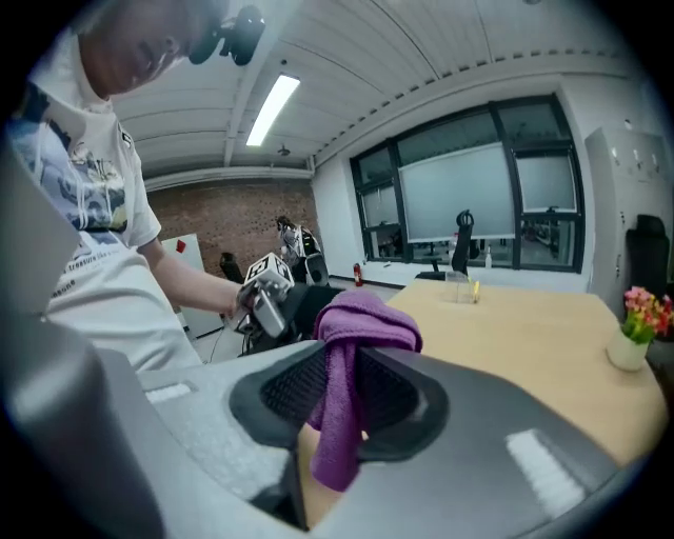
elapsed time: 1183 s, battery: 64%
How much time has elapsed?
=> 1183 s
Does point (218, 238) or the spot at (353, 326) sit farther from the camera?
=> point (218, 238)
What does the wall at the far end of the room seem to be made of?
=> Brick
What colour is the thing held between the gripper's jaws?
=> Purple
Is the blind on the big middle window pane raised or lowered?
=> The blind is lowered over most of the pane.
